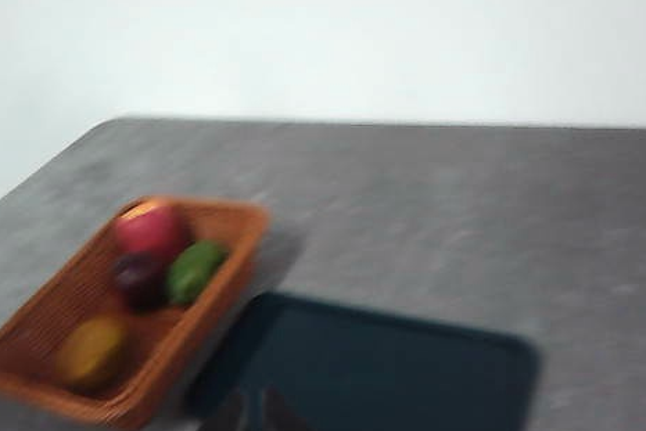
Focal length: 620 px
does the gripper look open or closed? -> hard to tell, its tips are blurry and mostly out of view
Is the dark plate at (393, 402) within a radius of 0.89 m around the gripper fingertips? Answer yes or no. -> yes
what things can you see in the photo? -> a basket of fruit-like items, a dark tray, a grey table
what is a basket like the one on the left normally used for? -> it's normally used for holding or carrying things like fruit or bread.
